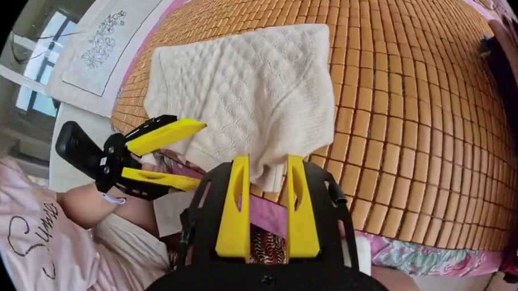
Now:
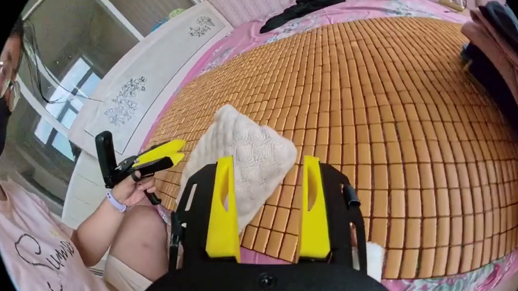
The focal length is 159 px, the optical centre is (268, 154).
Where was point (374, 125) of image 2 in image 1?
[380, 73]
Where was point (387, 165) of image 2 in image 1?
[387, 117]
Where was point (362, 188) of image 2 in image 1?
[358, 134]
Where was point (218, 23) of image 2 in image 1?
out of view
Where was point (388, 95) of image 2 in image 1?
[400, 46]
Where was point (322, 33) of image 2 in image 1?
out of view
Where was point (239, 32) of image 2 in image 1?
out of view
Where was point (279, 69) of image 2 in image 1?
out of view
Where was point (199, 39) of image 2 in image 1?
out of view
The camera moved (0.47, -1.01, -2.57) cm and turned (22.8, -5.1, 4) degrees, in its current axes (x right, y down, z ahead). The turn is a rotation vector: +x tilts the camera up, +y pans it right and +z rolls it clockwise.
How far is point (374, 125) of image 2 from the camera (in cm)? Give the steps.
In image 1: (380, 73)
Lens distortion: too large to triangulate
Depth by eye ≈ 27.0 cm
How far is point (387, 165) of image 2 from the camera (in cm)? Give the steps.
In image 1: (387, 117)
Lens distortion: too large to triangulate
Depth by eye ≈ 22.5 cm
